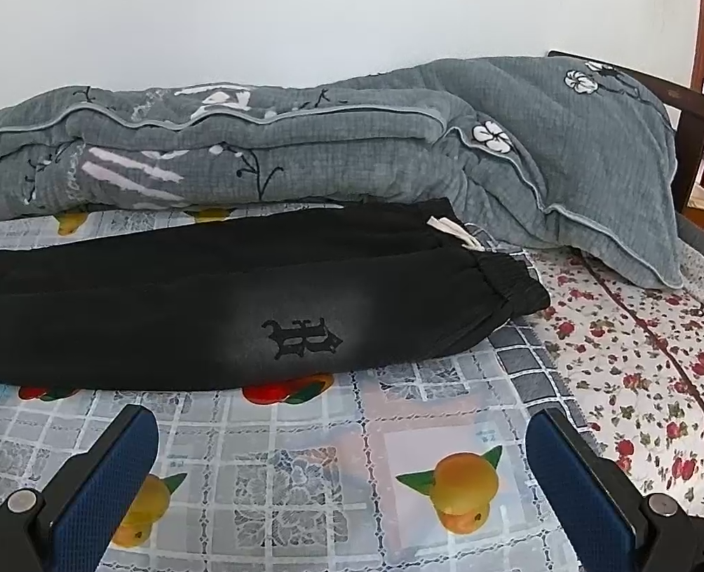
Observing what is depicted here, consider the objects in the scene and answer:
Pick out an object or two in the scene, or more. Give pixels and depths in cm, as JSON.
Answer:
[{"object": "dark emblem", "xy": [301, 338], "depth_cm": 40.5}, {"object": "floral sheet", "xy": [678, 405], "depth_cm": 34.5}]

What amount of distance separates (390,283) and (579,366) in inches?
8.76

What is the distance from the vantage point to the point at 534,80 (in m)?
0.669

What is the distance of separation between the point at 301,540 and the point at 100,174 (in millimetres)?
588

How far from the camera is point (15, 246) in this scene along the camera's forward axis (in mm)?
563

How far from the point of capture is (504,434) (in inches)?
12.94

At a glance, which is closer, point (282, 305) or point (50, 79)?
point (282, 305)

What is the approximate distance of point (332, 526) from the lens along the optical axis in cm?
27.0

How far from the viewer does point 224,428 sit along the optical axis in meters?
0.330

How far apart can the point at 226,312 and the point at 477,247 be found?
322 mm

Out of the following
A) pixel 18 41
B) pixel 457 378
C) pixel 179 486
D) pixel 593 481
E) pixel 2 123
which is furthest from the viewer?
pixel 18 41

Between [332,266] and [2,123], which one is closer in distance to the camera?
[332,266]

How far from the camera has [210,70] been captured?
79.7 centimetres

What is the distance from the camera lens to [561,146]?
0.587 metres

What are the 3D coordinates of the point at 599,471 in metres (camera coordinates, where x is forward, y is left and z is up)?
(0.079, -0.056, -0.041)

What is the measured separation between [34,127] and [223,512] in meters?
0.740

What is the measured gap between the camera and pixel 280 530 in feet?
0.866

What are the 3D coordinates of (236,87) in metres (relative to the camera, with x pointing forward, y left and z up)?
(0.687, 0.201, 0.349)
